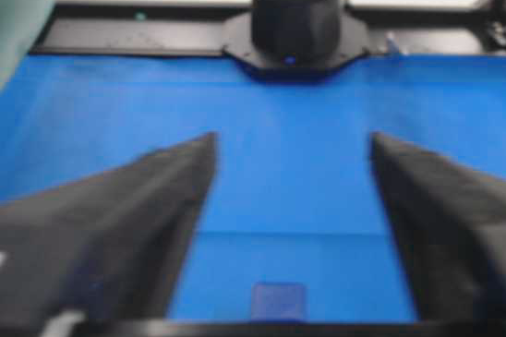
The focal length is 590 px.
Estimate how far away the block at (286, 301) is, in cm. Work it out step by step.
Real span ≈ 3.8 cm
Endpoints: (251, 301), (306, 301)
Apparent span = 306 - 251 = 55 px
Depth = focal length × real span / apparent span = 590 × 3.8 / 55 = 40.8 cm
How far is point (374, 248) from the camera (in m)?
0.506
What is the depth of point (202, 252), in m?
0.499
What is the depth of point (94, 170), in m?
0.589
